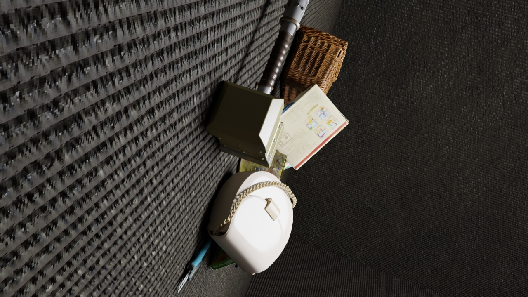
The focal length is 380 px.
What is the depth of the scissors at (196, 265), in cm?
80.7
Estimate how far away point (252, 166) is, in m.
0.93
